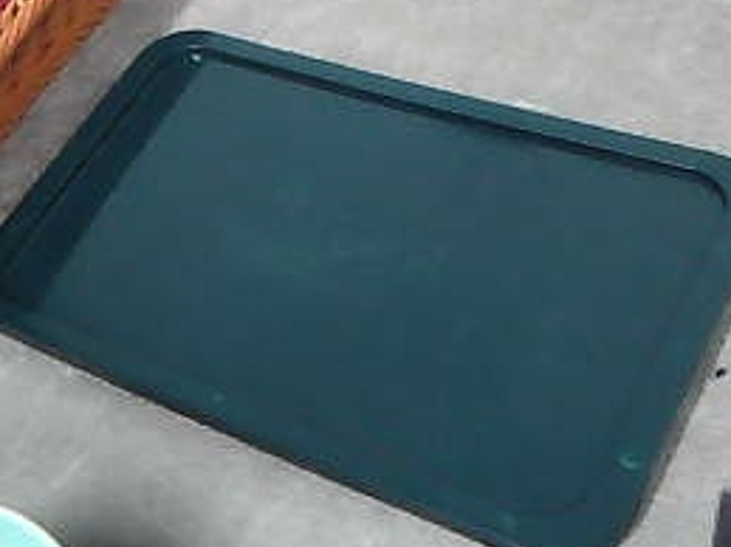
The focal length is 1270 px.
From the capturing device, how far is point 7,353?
0.48 metres

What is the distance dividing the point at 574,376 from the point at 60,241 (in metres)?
0.21

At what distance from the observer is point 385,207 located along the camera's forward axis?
18.96 inches

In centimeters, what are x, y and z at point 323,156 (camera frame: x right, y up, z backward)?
(-1.7, 4.6, -50.3)

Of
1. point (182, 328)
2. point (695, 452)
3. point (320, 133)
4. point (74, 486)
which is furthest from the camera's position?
point (320, 133)

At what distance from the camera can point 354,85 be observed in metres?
0.52

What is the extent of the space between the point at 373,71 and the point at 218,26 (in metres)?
0.08

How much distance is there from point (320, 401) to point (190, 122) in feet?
0.50

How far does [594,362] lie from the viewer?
425mm

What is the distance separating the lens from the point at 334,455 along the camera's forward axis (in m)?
0.42

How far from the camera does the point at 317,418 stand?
1.416 feet

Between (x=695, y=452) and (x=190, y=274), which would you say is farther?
(x=190, y=274)

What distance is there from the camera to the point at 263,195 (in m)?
0.50

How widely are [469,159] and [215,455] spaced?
0.15 m

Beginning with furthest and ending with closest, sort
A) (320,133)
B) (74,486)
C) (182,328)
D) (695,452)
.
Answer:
(320,133), (182,328), (74,486), (695,452)

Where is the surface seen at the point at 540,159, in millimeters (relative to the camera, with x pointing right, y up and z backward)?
(65, 43, -481)

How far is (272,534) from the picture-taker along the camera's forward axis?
1.355 feet

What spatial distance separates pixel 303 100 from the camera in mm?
523

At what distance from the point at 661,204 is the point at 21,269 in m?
0.24

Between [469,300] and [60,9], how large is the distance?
0.23 m

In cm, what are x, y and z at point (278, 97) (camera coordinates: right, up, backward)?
(-3.6, 7.4, -52.7)

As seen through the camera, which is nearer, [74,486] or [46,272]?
[74,486]

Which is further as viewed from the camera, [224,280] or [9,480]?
[224,280]
